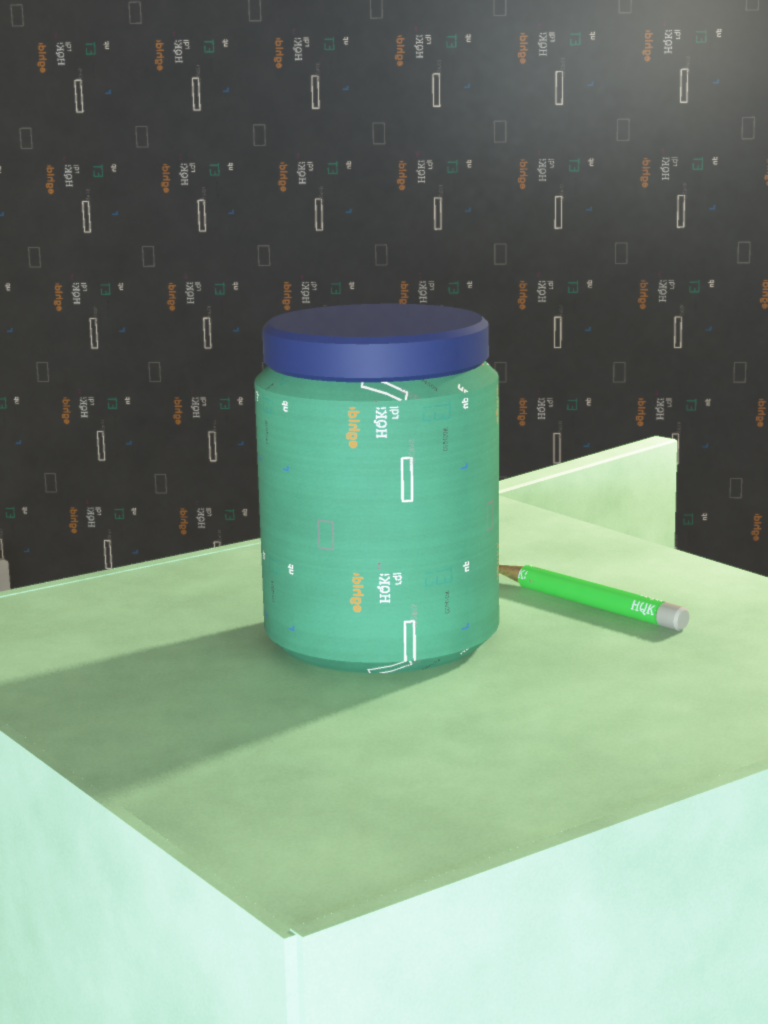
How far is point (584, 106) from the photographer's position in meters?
2.887

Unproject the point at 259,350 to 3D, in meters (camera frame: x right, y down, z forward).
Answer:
(-0.218, -0.283, 3.055)

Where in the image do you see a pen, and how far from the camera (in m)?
(599,596), 0.649 m

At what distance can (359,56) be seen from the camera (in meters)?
2.905

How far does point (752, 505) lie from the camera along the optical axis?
303.2cm

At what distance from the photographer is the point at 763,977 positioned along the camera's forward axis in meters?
0.526

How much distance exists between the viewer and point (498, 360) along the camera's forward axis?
301.4 centimetres

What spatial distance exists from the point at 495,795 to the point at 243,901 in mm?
90

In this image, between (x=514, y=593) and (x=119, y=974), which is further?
(x=514, y=593)

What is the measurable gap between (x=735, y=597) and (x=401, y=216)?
7.764 ft

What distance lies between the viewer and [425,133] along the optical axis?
2926mm

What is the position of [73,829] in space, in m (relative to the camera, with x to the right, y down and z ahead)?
(-0.091, 0.094, 0.514)

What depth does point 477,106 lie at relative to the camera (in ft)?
9.533

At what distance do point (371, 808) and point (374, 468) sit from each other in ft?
0.412

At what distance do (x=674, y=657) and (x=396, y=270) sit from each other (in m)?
2.437

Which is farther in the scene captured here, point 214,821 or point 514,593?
point 514,593

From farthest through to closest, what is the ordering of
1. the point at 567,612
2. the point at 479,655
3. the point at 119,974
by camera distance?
1. the point at 567,612
2. the point at 479,655
3. the point at 119,974

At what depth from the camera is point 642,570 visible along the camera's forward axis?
70.0 cm
